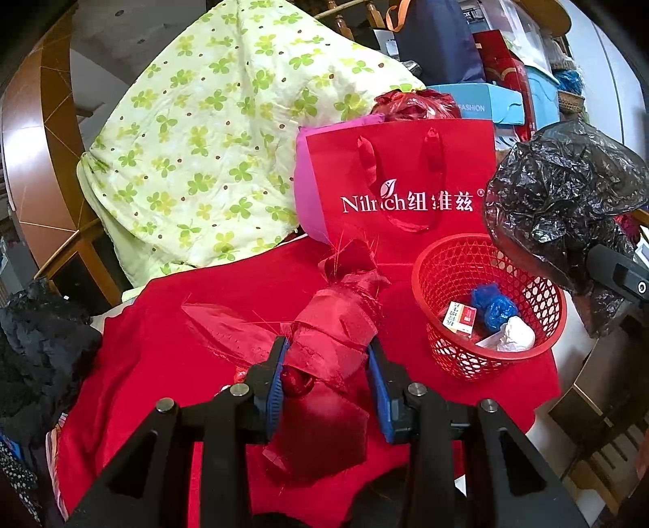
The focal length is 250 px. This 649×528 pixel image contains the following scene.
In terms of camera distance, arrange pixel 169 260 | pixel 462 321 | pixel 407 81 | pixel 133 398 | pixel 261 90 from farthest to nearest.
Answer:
1. pixel 169 260
2. pixel 261 90
3. pixel 407 81
4. pixel 133 398
5. pixel 462 321

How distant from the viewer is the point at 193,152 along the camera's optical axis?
888 millimetres

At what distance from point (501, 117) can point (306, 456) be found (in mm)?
773

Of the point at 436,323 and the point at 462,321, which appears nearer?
the point at 436,323

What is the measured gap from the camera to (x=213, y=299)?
704 millimetres

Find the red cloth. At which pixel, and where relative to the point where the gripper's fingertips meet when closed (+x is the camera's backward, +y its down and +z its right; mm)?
(170, 345), offset (-448, 150, -423)

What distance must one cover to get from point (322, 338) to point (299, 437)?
1.71 inches

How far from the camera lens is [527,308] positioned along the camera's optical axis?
1.028 ft

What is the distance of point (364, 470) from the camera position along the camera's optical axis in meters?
0.258

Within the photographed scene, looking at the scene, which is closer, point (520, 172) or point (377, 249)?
point (520, 172)

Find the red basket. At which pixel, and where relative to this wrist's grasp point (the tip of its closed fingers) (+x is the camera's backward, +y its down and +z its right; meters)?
(489,308), offset (-0.215, 0.015, 0.275)

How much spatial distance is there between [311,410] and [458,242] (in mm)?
383

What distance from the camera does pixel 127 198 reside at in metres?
0.823

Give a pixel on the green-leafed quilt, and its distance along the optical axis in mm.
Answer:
(211, 134), 884 mm

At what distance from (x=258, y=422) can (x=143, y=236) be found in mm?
1077

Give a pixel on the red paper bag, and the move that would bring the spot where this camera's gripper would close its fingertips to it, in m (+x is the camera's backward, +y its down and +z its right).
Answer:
[402, 178], offset (-0.281, -0.215, 0.142)

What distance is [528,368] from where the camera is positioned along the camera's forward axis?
0.293 metres

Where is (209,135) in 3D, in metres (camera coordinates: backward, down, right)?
(-0.882, -0.632, -0.504)

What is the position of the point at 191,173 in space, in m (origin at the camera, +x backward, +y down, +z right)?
(-0.918, -0.465, -0.584)

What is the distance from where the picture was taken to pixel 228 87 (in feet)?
2.664

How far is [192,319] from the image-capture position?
0.158 m

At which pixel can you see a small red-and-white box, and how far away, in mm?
[460,319], 340 mm
